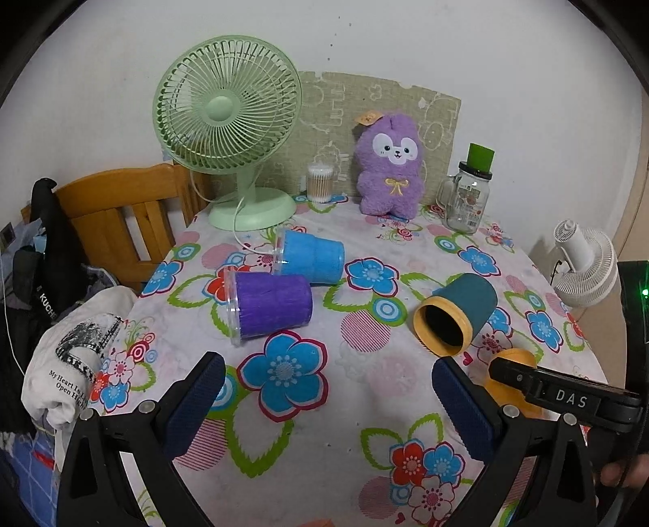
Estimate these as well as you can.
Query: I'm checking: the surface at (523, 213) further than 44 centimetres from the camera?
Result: yep
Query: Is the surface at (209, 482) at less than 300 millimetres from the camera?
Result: yep
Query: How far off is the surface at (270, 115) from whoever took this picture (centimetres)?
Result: Estimated at 27.3 centimetres.
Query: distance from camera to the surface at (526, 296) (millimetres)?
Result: 316 millimetres from the camera.
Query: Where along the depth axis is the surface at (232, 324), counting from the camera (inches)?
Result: Estimated at 8.2 inches.
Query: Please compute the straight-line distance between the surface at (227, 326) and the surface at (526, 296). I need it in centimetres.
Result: Approximately 44.4 centimetres.
